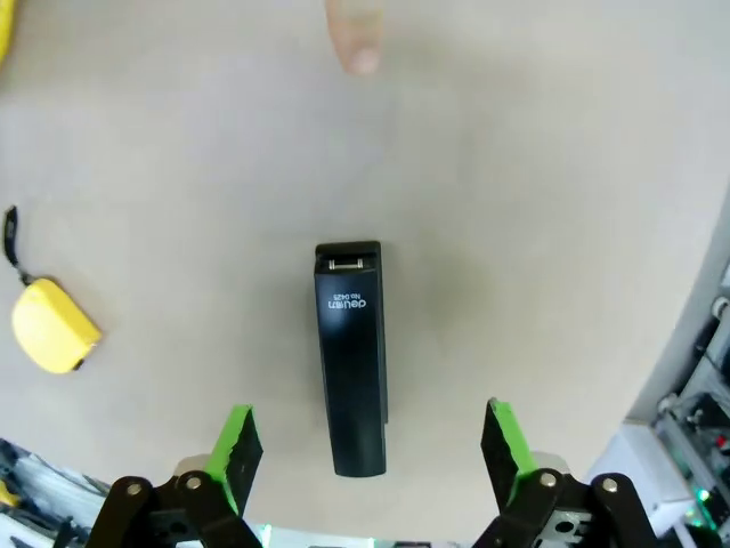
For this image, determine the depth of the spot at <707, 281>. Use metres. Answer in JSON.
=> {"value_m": 1.191}
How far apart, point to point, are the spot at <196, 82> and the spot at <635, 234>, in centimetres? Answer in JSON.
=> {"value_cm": 25.0}
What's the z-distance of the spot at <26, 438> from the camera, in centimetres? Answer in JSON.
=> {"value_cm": 29.0}
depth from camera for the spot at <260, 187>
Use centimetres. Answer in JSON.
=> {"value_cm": 19.5}
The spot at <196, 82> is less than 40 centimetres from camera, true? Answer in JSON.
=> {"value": true}
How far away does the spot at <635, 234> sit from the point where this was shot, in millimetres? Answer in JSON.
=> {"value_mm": 204}
